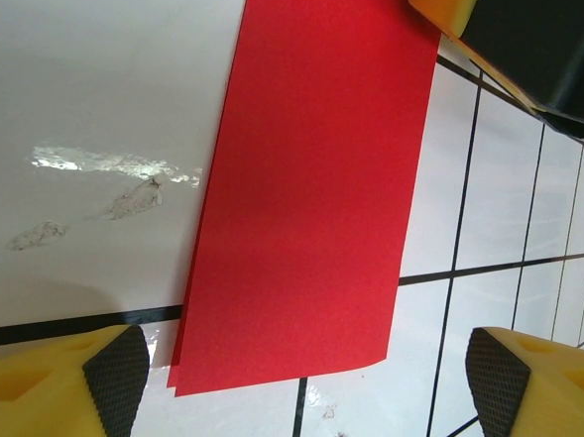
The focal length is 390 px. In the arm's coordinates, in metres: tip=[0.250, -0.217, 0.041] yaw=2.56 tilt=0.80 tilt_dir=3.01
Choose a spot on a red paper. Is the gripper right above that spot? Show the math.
Red paper: at (293, 285)
Spot straight below the gripper: (233, 304)
Error right in the image ≈ 0.024 m
Error up in the image ≈ 0.000 m
Image right, in the arm's axes = (cos(yaw), sin(yaw)) = (cos(2.56), sin(2.56)) = (-0.836, 0.549)
Image up, in the arm's axes = (-sin(yaw), cos(yaw)) = (-0.549, -0.836)
Move = error right × image right + error up × image up = 0.024 × (-0.836, 0.549) + 0.000 × (-0.549, -0.836) = (-0.020, 0.013) m
Target = tip + move = (0.250, -0.217) + (-0.020, 0.013) = (0.230, -0.204) m
Distance to move = √((-0.020)² + 0.013²) = 0.024 m
Lined up (within 0.02 m)? 0.024 ≥ 0.02, so no
